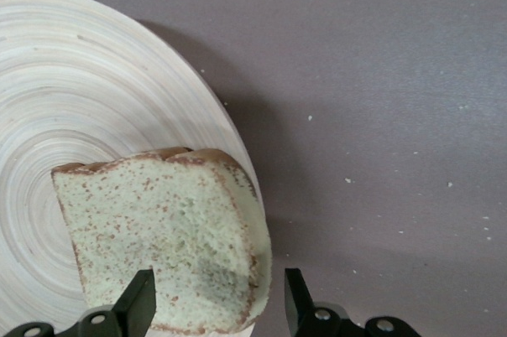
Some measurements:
Where, left or right, would the plate at (73, 84) be in a left-right mirrored copy of the picture?
Answer:
right
A puck slides from the plate at (73, 84) horizontally toward the left border of the image. Will it go over the image's central vertical line?
Answer:
no
